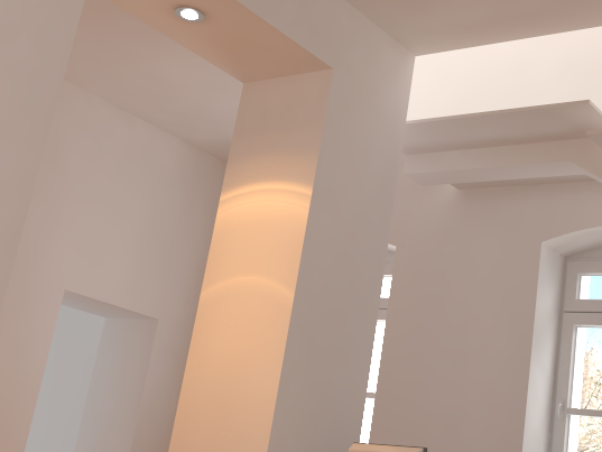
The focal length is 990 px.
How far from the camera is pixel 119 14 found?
19.2 ft

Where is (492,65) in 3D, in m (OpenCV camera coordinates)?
(1.34, -1.12, 6.86)

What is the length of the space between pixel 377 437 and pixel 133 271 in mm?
2232

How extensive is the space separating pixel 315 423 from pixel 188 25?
80.3 inches

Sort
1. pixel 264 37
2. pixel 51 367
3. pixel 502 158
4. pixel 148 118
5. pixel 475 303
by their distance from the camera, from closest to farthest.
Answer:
pixel 264 37 → pixel 502 158 → pixel 475 303 → pixel 148 118 → pixel 51 367

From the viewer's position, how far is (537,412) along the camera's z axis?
239 inches

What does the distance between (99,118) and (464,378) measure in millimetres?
3202

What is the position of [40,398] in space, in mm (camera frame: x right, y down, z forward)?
(-2232, 1478, 8814)

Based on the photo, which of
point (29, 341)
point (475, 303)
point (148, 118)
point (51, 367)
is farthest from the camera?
point (51, 367)

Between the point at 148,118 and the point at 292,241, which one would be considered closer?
the point at 292,241

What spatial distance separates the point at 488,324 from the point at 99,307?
2995 millimetres

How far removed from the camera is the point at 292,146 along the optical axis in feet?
16.8

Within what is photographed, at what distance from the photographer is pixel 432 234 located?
675cm

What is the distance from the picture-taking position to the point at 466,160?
5.93 meters

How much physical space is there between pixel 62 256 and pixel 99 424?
58.2 inches

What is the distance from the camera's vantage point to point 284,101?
5247 millimetres

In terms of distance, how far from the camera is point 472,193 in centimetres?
665

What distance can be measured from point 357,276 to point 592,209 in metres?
1.78

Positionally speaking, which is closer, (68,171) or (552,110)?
(552,110)

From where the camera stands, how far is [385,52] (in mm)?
5462

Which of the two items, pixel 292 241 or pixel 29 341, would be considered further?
pixel 29 341

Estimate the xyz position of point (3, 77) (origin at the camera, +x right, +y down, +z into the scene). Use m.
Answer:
(-1.06, -0.53, 3.59)

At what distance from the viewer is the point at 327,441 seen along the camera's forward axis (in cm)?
495
